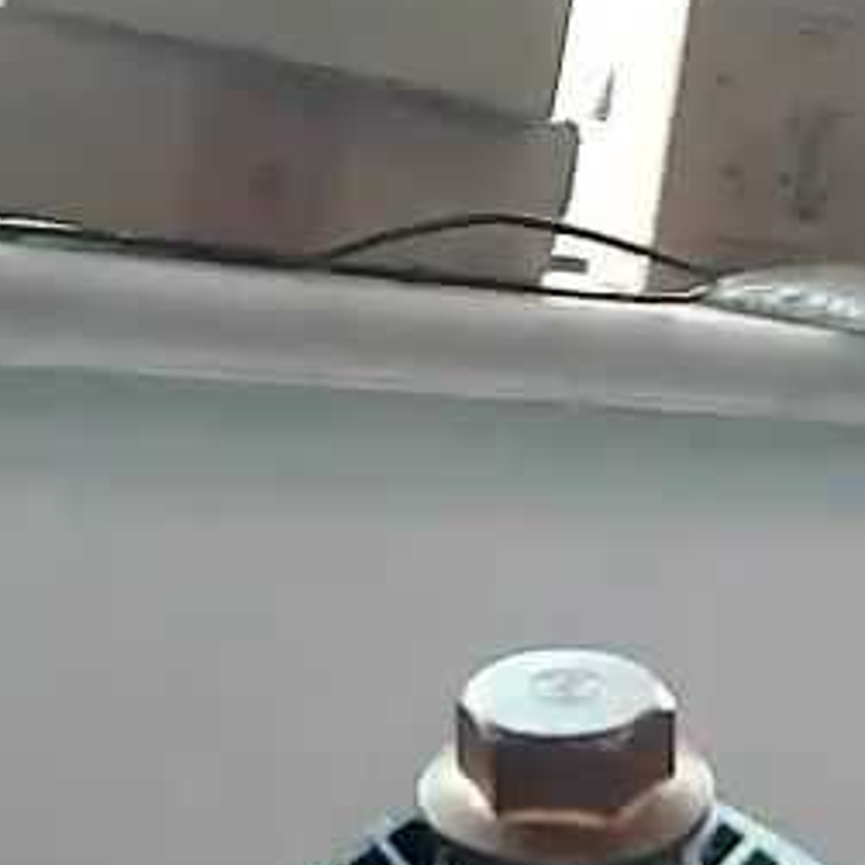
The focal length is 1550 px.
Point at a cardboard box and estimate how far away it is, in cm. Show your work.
Pixel: (80, 122)
Opposite edges: (239, 243), (267, 62)
Apparent size = sqrt((267 - 239)^2 + (243 - 62)^2) = 183 px
True size: about 4.6 cm
Depth = focal length * true size / apparent size = 1550 * 4.6 / 183 = 39.0 cm
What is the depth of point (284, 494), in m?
0.442
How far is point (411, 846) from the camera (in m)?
0.120
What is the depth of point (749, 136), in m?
0.510
